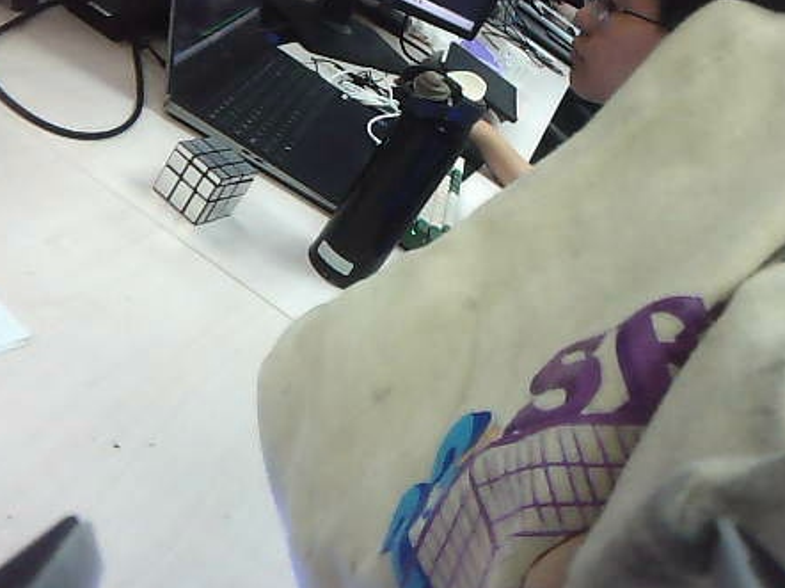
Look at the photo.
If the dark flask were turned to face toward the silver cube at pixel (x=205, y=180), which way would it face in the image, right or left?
Left
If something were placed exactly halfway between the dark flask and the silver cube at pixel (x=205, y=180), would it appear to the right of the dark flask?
No
